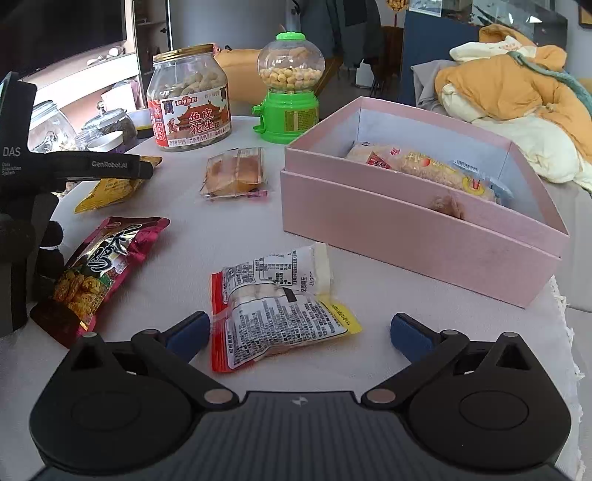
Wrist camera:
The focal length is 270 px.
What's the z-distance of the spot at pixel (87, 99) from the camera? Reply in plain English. The spot at pixel (87, 99) sits 1320 mm from the camera.
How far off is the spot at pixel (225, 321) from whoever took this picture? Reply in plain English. In camera coordinates, the spot at pixel (225, 321) has a depth of 142 mm.
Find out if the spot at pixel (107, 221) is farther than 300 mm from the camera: no
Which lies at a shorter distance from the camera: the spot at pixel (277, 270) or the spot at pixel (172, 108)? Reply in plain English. Of the spot at pixel (277, 270) and the spot at pixel (172, 108), the camera is closer to the spot at pixel (277, 270).
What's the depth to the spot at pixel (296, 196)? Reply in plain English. The spot at pixel (296, 196) is at a depth of 183 mm.
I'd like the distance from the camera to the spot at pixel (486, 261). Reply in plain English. The image puts the spot at pixel (486, 261) at a depth of 146 mm.
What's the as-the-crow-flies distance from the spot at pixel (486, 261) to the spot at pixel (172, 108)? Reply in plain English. The spot at pixel (172, 108) lies at a distance from the spot at pixel (486, 261) of about 368 mm.
